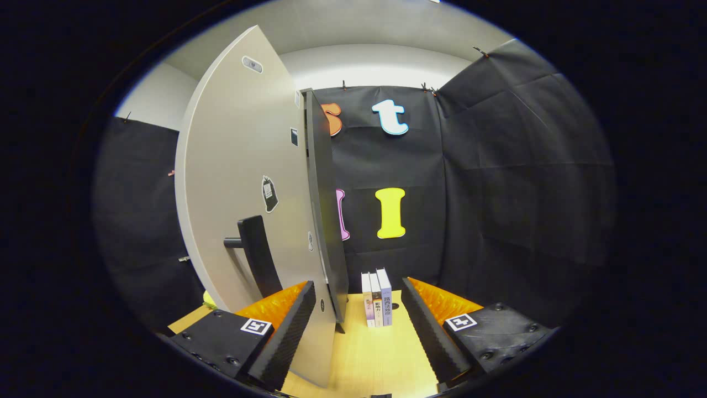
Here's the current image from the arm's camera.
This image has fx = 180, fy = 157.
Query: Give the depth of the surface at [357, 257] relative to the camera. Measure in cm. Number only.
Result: 96.5
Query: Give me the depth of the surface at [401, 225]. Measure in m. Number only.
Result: 0.972
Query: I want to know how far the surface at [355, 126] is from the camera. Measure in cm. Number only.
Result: 90.3
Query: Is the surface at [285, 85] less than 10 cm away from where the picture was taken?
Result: No
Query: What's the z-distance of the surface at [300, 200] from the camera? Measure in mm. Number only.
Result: 364
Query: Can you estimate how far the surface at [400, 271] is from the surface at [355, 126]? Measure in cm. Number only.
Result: 98.3
